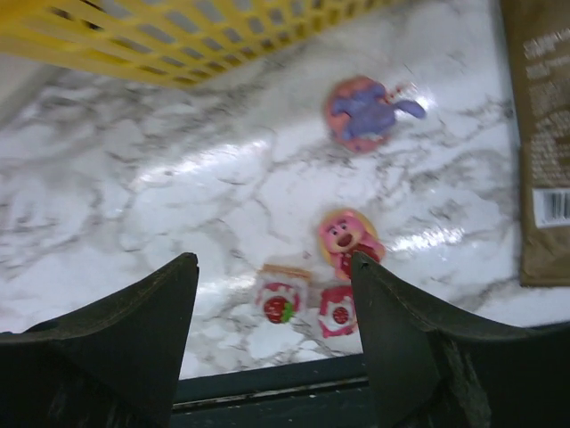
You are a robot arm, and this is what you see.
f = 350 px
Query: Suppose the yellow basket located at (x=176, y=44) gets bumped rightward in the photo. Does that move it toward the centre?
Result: yes
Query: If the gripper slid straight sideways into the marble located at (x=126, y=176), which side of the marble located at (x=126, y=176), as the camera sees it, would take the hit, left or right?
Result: right
